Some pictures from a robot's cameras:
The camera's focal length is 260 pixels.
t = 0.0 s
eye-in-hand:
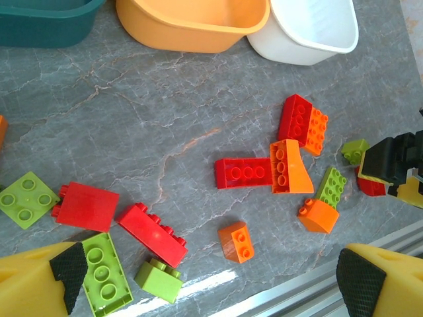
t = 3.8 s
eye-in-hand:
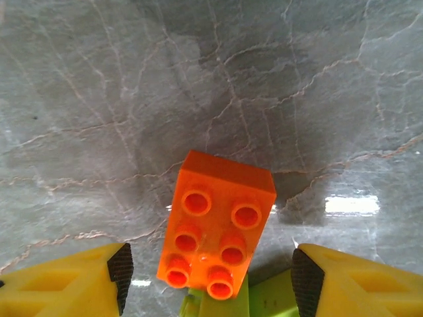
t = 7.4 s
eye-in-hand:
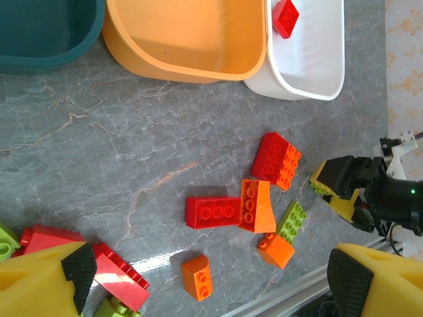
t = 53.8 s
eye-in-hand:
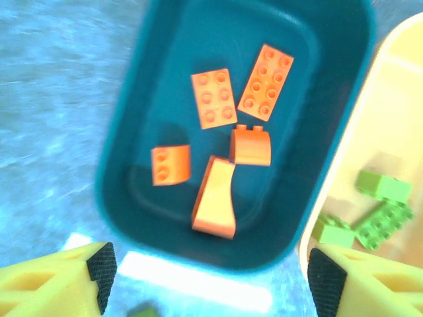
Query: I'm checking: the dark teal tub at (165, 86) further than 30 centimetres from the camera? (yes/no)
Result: No
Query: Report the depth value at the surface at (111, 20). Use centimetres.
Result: 23.1 centimetres
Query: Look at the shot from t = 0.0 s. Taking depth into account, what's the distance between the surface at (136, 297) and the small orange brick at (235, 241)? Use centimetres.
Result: 10.4 centimetres
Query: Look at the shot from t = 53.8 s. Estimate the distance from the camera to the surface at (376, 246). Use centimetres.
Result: 26.9 centimetres
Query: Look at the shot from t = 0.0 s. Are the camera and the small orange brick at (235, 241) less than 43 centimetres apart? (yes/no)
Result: Yes
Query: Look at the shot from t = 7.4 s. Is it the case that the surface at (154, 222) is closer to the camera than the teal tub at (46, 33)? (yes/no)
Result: No
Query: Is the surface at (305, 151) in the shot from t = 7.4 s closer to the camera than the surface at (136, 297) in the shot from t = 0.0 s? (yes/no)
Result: No
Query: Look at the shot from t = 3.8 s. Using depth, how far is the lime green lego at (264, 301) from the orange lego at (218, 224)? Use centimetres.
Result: 4.9 centimetres
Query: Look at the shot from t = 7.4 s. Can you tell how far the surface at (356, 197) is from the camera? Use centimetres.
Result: 38.2 centimetres
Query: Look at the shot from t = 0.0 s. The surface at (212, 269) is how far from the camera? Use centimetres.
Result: 27.0 centimetres
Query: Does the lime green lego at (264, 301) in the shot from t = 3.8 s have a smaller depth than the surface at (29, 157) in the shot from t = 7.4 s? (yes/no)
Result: Yes
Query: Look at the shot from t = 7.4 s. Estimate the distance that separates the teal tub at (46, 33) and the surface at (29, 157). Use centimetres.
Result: 10.4 centimetres
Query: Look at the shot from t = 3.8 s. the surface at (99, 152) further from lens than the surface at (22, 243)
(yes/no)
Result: No
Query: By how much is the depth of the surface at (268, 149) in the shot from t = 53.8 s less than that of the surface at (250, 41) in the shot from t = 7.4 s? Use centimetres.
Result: 5.3 centimetres
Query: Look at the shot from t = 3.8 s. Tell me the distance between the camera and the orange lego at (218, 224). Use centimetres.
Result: 8.6 centimetres
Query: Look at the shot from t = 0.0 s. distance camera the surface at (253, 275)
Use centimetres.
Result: 29.1 centimetres
